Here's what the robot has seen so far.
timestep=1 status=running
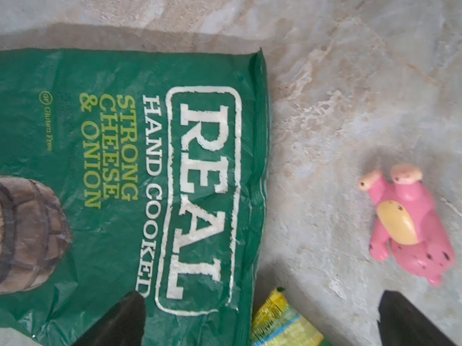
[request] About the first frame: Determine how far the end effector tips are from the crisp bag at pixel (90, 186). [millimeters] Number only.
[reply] 156
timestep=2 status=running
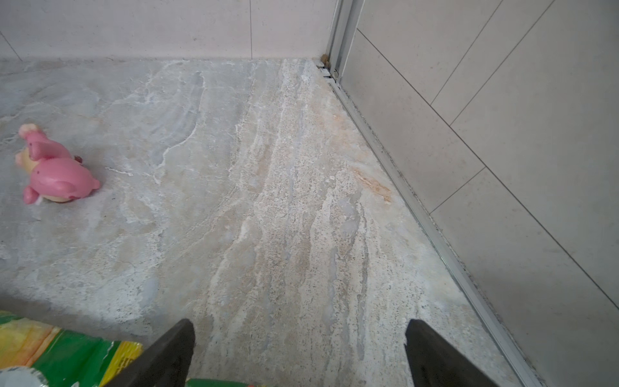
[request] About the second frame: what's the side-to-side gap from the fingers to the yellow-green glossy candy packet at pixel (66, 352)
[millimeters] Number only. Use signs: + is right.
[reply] -138
